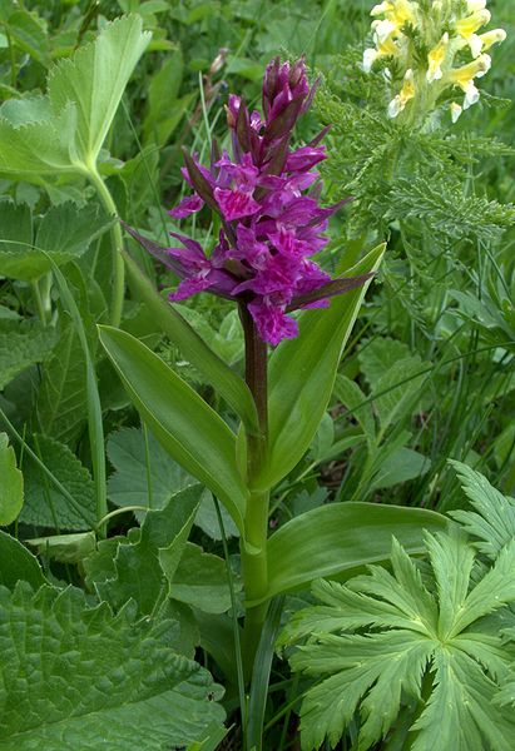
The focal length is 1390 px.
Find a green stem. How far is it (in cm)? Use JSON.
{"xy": [258, 496], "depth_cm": 36.3}
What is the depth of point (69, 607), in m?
0.311
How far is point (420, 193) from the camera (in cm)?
40.0
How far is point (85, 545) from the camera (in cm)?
36.4
